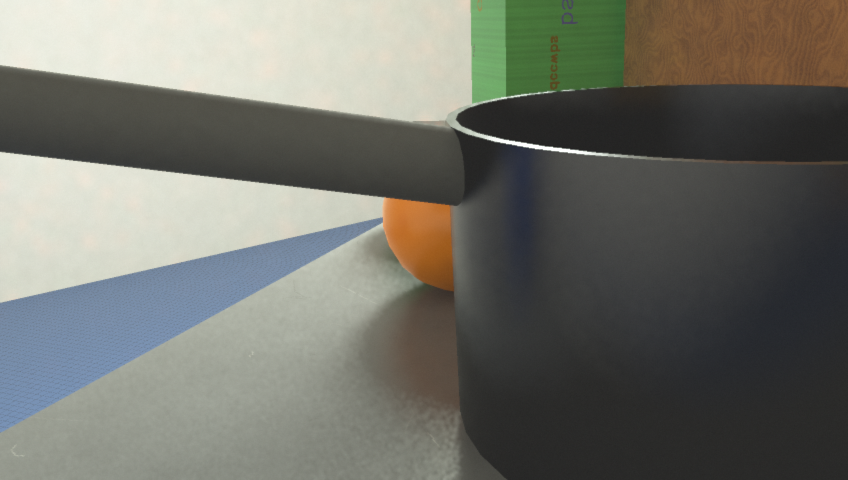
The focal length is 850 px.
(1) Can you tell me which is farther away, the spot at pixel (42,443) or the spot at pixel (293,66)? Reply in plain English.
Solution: Of the spot at pixel (42,443) and the spot at pixel (293,66), the one sitting further away is the spot at pixel (293,66).
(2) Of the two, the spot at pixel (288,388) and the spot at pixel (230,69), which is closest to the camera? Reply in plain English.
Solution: Checking the spot at pixel (288,388) against the spot at pixel (230,69), the one with less depth is the spot at pixel (288,388).
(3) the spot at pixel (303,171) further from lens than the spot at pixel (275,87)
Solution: no
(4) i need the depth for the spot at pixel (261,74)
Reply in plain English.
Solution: The distance between the camera and the spot at pixel (261,74) comes out to 352 centimeters.
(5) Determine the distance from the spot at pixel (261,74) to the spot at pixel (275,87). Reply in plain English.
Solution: The distance separating the spot at pixel (261,74) and the spot at pixel (275,87) is roughly 8 centimeters.
